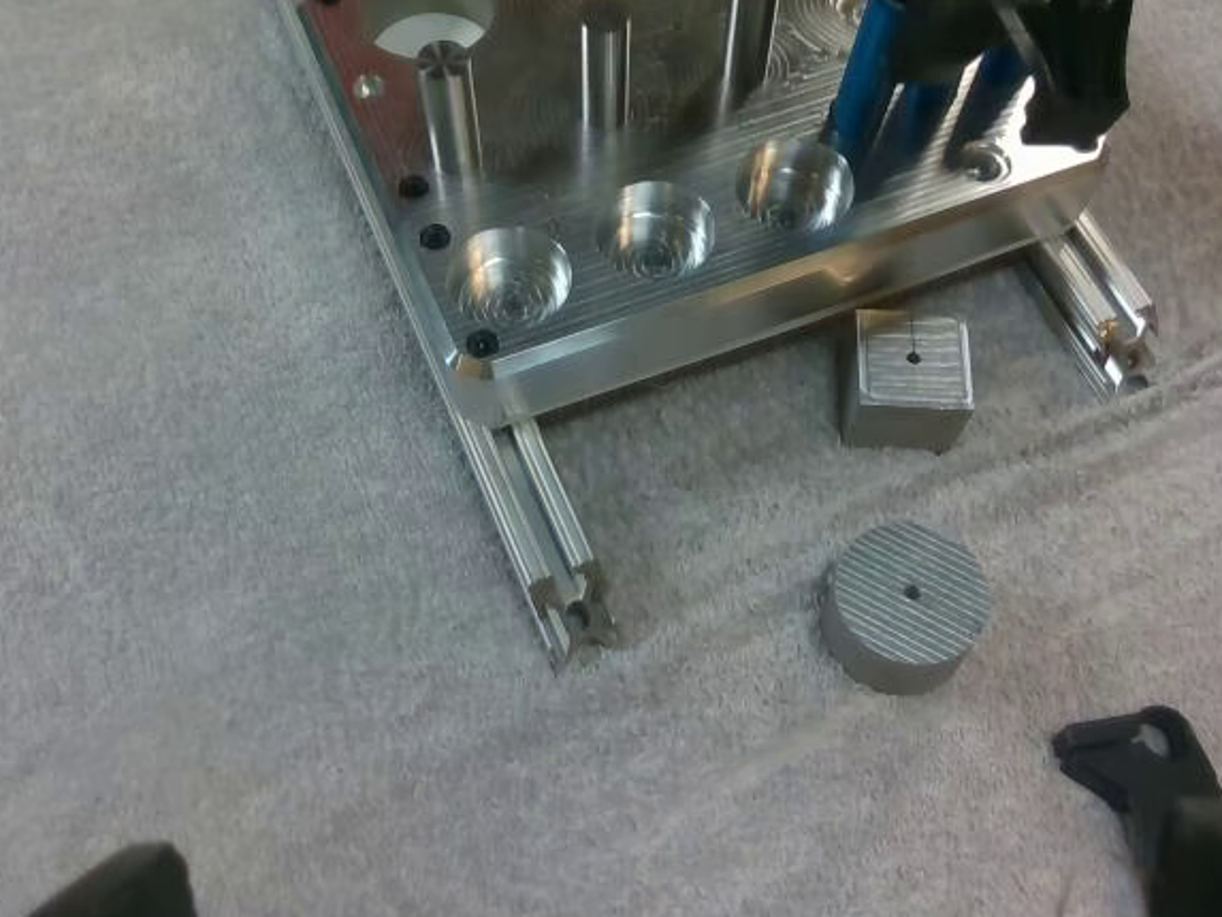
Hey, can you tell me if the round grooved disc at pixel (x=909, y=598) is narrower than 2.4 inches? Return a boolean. true
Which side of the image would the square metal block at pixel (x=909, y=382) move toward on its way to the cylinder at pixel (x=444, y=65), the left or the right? left
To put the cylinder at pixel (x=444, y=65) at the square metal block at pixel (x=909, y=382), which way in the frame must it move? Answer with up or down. down
